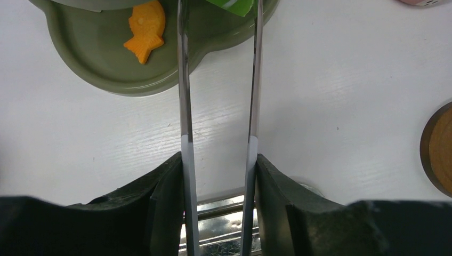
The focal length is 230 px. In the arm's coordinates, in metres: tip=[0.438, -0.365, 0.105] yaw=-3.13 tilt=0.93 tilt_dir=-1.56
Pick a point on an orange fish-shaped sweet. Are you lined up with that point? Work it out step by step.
Orange fish-shaped sweet: at (146, 21)
Going straight down, the gripper lands at: (225, 150)
Offset right in the image: about -0.077 m
Offset up in the image: about 0.125 m
Image right, in the arm's axes = (cos(yaw), sin(yaw)) = (cos(-3.13), sin(-3.13)) = (-1.000, -0.012)
Image up, in the arm's axes = (-sin(yaw), cos(yaw)) = (0.012, -1.000)
Move = offset right * image right + offset up * image up = -0.077 * (-1.000, -0.012) + 0.125 * (0.012, -1.000) = (0.079, -0.124) m
Goal = tip + move = (0.438, -0.365) + (0.079, -0.124) = (0.517, -0.489) m
Distance to move = sqrt(0.079^2 + (-0.124)^2) = 0.147 m
Lined up (within 0.02 m)? 0.147 >= 0.02, so no
